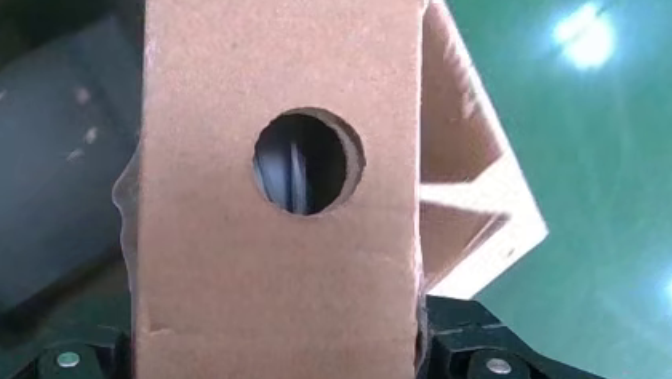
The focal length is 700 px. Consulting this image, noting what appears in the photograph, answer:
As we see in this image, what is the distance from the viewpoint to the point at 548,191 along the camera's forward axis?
0.758m

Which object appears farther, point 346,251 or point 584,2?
point 584,2

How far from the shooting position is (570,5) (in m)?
0.750

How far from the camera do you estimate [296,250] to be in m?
0.121

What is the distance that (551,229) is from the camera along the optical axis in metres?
0.762

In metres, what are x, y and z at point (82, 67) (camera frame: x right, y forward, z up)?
(-0.208, 0.558, 0.100)

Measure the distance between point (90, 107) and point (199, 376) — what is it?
0.493 meters

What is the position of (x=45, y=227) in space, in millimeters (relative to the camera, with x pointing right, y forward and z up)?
(-241, 551, -31)

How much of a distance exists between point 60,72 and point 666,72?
24.56 inches

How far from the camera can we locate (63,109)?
0.555m

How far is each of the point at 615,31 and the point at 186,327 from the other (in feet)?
2.453

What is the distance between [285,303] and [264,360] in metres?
0.011

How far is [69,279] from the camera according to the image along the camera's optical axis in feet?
1.849

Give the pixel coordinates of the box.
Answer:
(284, 7)

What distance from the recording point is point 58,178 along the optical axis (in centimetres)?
55.5

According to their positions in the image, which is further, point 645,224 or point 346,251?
point 645,224

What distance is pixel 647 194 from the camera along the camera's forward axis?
814 mm
